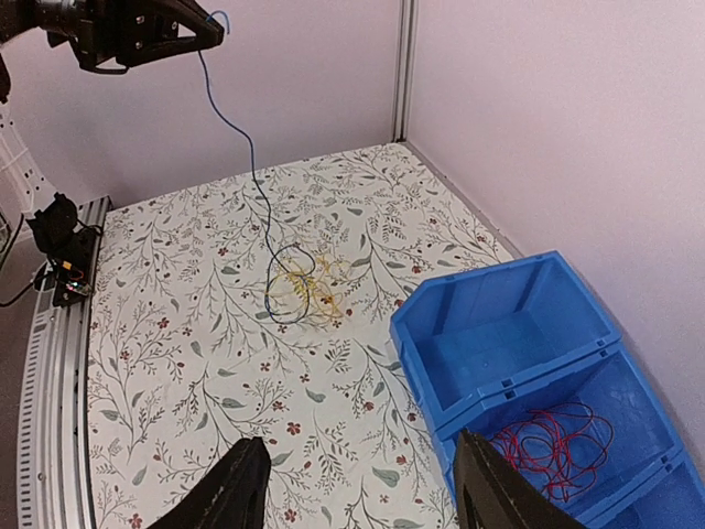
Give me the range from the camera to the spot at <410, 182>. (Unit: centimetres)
about 76 centimetres
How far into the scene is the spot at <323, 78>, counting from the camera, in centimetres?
about 76 centimetres
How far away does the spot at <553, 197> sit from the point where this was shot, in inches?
about 21 inches
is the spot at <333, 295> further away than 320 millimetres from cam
yes
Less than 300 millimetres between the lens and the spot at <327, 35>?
no
